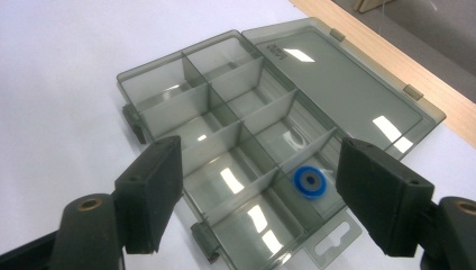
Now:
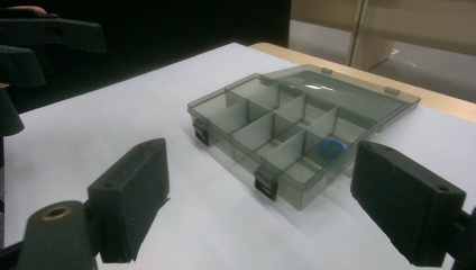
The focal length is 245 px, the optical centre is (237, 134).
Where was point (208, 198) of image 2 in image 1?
hidden
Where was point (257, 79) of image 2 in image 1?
[235, 38]
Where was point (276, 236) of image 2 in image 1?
out of view
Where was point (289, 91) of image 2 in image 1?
[276, 75]
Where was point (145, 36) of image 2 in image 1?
out of view
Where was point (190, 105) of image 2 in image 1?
[120, 76]
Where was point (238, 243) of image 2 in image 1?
out of view
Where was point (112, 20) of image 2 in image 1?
out of view
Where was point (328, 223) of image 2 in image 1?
out of view
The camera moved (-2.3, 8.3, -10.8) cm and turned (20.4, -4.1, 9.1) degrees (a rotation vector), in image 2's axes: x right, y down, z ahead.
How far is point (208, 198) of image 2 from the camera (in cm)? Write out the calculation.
Match in image 1: hidden, so can't triangulate
Estimated depth ≈ 25.3 cm
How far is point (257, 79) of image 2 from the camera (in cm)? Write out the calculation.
Match in image 1: (235, 38)
Lens distortion: small
With the camera's turn undone = (235, 38) rotated by (-20.4, 4.1, -9.1) degrees = (245, 129)
Disparity in y = 129 - 79 = 50 px
Pixels from centre = 129 - 134 = -5 px
Depth = (focal length × move down - pixels from centre × move ahead) / disparity = (245 × 8.3 - (-5) × (-10.8)) / 50 = (2033.5 - 54) / 50 = 1979.5 / 50 = 39.6 cm
